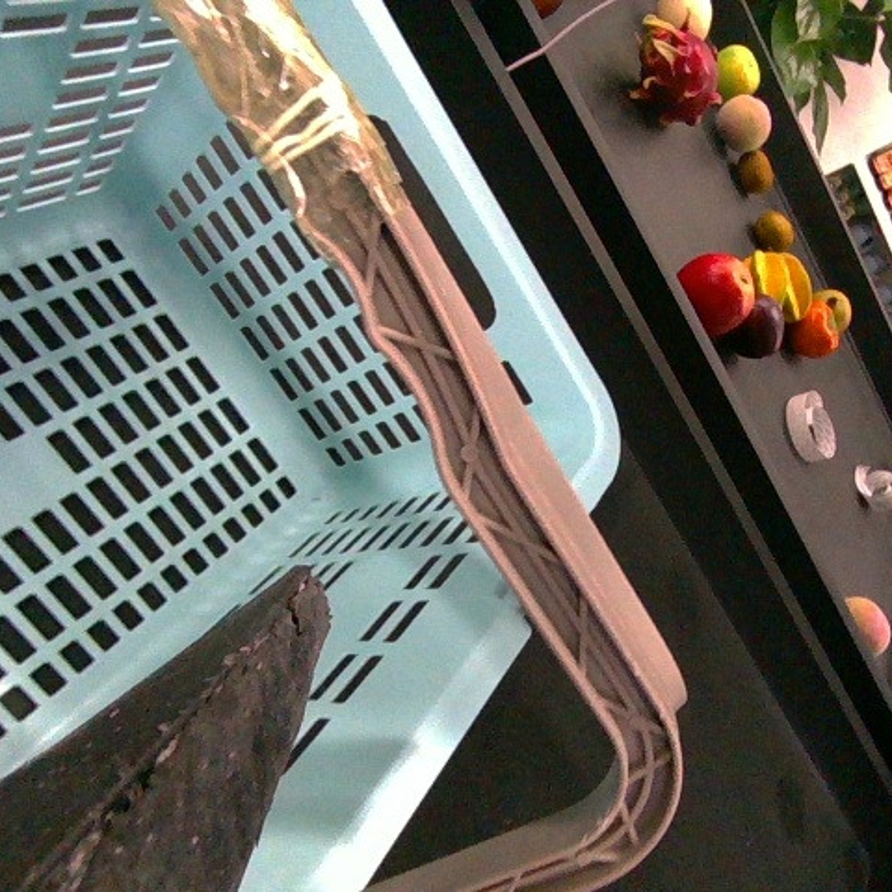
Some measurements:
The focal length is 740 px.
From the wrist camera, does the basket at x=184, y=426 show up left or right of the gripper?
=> left
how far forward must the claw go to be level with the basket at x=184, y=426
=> approx. 27.6 cm
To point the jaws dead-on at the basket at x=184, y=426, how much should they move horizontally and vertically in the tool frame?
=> 20.6 cm to the left; 12.0 cm down
